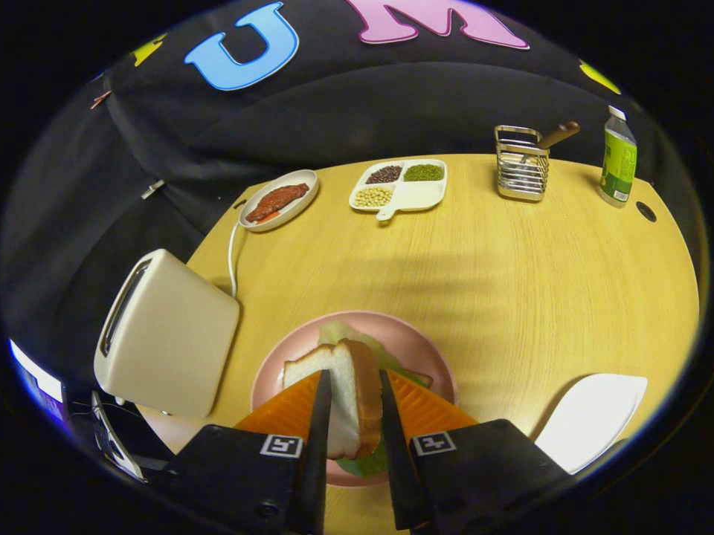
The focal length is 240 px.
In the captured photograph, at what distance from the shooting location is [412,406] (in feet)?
0.308

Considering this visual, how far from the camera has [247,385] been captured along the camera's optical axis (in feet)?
0.860

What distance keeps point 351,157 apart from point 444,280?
487 mm

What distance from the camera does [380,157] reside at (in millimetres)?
558

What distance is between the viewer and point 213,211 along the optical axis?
0.910 m

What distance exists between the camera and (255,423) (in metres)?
0.075

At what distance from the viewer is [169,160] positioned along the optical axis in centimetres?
66.9

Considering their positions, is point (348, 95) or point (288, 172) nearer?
point (348, 95)

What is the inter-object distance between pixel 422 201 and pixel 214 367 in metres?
0.407

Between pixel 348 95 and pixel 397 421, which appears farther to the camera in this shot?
pixel 348 95

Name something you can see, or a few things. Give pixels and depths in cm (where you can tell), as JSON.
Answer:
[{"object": "wire utensil rack", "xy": [522, 165]}, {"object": "green bottle", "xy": [618, 157]}, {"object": "white tray", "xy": [590, 420]}, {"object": "pink plate", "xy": [427, 353], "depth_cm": 19.9}, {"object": "cream toaster", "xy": [166, 342], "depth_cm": 20.2}, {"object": "white cord", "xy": [230, 256]}]

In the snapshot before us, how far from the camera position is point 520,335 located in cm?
19.1

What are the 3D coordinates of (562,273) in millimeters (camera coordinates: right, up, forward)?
(238, -4, 208)

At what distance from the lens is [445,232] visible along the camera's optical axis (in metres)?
0.314

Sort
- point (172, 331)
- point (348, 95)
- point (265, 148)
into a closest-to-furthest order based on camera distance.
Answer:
point (172, 331) → point (348, 95) → point (265, 148)

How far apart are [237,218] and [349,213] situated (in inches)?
15.00

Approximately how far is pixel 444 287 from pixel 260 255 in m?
0.340

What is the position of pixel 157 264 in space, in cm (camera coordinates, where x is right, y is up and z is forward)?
(-23.4, 0.8, 21.5)
